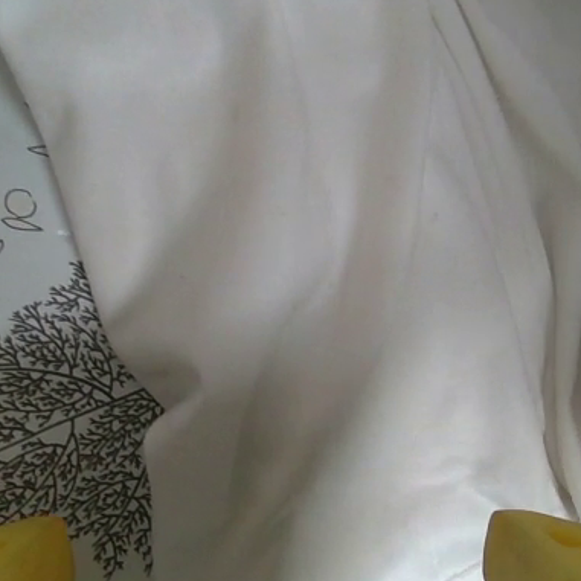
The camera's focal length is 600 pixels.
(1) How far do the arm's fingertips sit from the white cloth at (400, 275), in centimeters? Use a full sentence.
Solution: From the end effector fingertips to the white cloth it is 8.1 cm.
